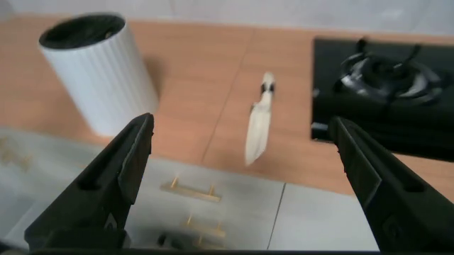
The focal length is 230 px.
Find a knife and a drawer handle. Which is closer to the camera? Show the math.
Knife: at (260, 110), depth ~ 50.0 cm
Drawer handle: at (171, 187), depth ~ 61.2 cm
Compare the depths: 50.0 < 61.2
Closer to the camera: knife
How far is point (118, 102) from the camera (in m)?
0.44
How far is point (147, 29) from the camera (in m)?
0.80
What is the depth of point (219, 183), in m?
0.54
